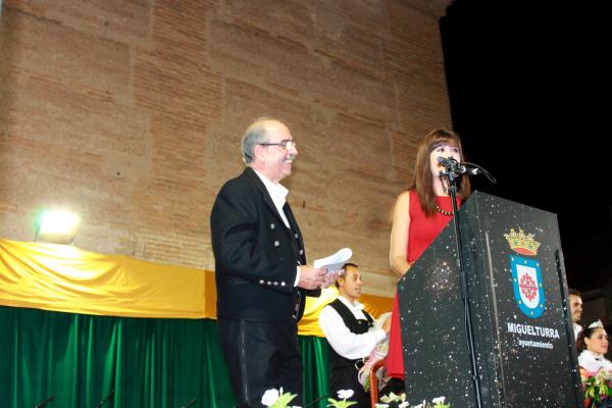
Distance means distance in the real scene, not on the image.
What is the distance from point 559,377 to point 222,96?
284 inches

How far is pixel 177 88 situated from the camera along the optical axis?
881 centimetres

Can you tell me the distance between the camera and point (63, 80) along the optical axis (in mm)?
7977

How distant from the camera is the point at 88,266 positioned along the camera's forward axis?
6.93 metres

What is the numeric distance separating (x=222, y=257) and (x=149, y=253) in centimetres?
504

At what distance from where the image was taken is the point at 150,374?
282 inches

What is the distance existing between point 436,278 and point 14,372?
16.1 ft

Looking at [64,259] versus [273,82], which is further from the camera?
[273,82]

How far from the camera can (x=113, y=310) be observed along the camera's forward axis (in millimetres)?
6918

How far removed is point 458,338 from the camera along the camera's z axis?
248 centimetres

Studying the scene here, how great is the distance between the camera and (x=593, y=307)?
44.9 feet

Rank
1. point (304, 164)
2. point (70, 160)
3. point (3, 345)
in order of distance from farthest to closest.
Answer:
1. point (304, 164)
2. point (70, 160)
3. point (3, 345)

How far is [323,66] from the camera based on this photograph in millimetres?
10492

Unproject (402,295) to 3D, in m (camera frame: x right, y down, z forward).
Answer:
(0.37, 0.35, 2.79)

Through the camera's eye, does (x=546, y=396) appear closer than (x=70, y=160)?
Yes

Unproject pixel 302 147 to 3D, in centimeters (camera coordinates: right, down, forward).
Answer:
(-5, -76, 974)

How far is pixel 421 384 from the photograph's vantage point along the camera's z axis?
262 centimetres

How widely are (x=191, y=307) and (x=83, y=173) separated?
73.0 inches

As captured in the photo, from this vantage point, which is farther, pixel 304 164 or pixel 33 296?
pixel 304 164

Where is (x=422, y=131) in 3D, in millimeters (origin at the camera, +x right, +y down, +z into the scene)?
(1809, -1130, 11312)

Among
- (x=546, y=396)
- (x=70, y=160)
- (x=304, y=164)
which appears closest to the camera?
(x=546, y=396)

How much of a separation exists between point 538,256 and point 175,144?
6.43m

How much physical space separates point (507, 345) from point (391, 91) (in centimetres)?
913
